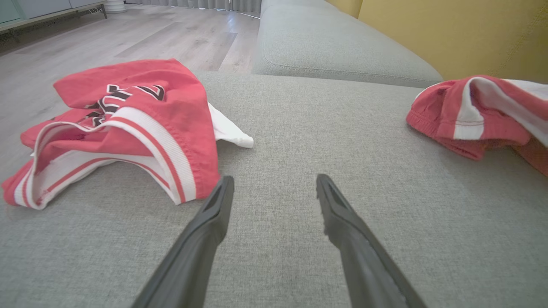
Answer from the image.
Q1. Given the spot at pixel (181, 248) and the spot at pixel (212, 31), return the one closer to the camera.
(A) the spot at pixel (212, 31)
(B) the spot at pixel (181, 248)
A1. B

Q2. From this vantage point, how far off is the spot at pixel (146, 28)?
(A) 0.939 m
(B) 0.446 m
(C) 1.977 m
A2. C

Q3. The spot at pixel (410, 220) is how far from the camera?
(A) 0.305 m
(B) 0.567 m
(C) 0.089 m
(D) 0.164 m
A3. D

